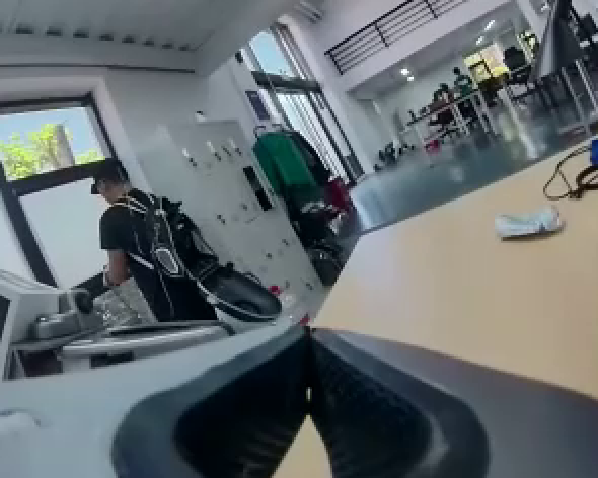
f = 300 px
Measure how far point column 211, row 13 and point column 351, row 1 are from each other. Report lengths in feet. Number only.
10.3
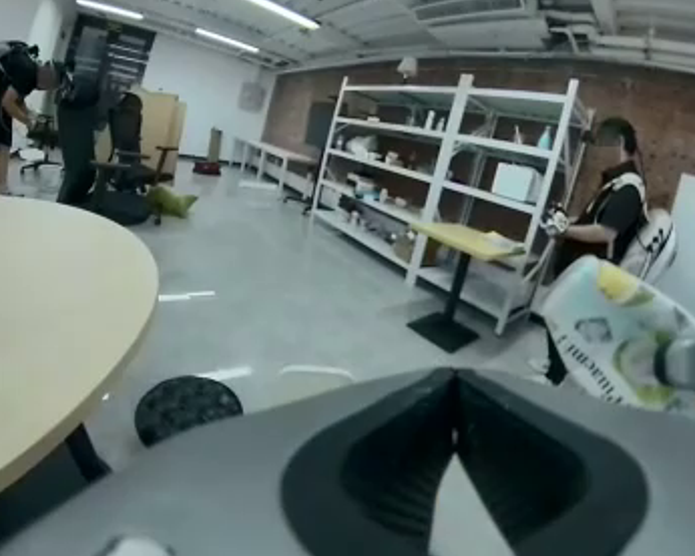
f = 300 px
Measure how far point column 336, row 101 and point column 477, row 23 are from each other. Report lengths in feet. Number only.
7.5
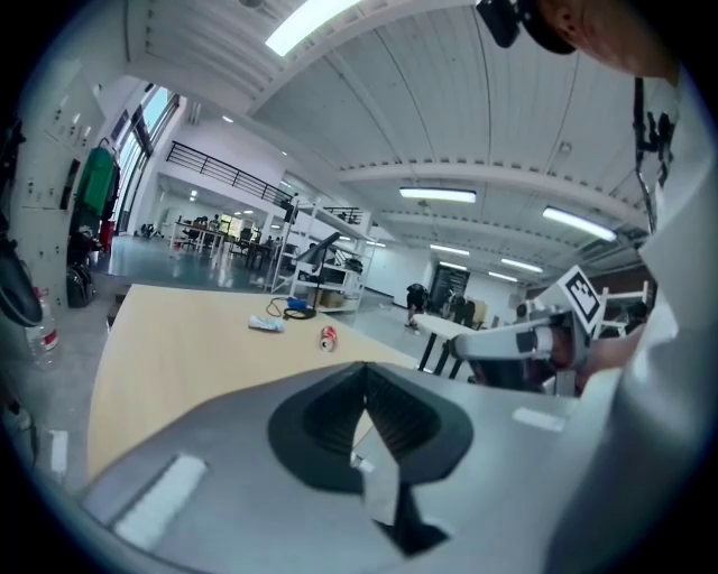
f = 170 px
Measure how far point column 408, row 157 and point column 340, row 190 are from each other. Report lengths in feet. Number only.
5.2
